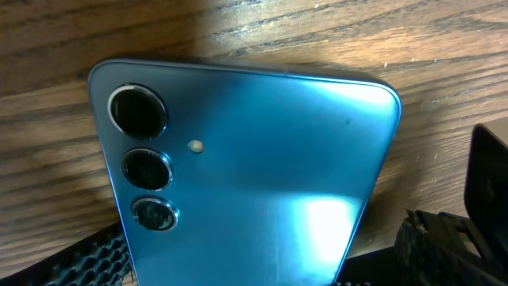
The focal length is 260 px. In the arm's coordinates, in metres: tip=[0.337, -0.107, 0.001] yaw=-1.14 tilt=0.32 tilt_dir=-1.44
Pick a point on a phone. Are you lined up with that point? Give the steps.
Phone: at (246, 145)
Where the gripper would land: (252, 234)
Offset right in the image ≈ -0.003 m
Offset up in the image ≈ 0.040 m
Image right, in the arm's axes = (cos(yaw), sin(yaw)) = (cos(-1.14), sin(-1.14)) = (0.418, -0.909)
Image up, in the arm's axes = (-sin(yaw), cos(yaw)) = (0.909, 0.418)
Move = offset right × image right + offset up × image up = -0.003 × (0.418, -0.909) + 0.040 × (0.909, 0.418) = (0.035, 0.019) m
Target = tip + move = (0.337, -0.107) + (0.035, 0.019) = (0.372, -0.088) m
Length of the move = √(0.035² + 0.019²) = 0.040 m
Lined up (within 0.02 m)? 0.040 ≥ 0.02, so no
